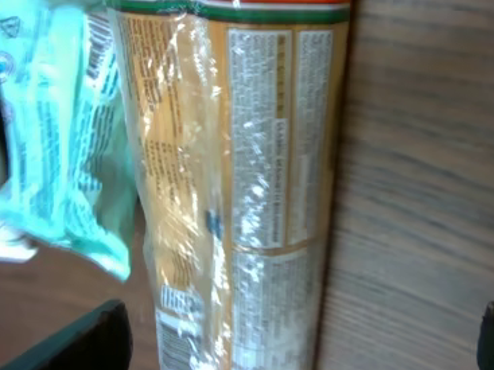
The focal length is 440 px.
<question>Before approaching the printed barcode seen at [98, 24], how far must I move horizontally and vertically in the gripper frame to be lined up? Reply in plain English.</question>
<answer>In the end effector's frame, pointing the fingers straight at the printed barcode seen at [98, 24] calls for a shift of 74 mm to the left and 52 mm up.</answer>
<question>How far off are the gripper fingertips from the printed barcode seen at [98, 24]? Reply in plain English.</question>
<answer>From the end effector fingertips to the printed barcode seen at [98, 24] it is 128 mm.</answer>
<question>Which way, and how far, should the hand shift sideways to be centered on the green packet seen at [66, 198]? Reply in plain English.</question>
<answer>The off-center distance of the green packet seen at [66, 198] from the gripper centerline is 102 mm to the left.</answer>
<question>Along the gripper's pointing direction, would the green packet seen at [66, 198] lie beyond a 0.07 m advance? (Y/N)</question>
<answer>Y</answer>
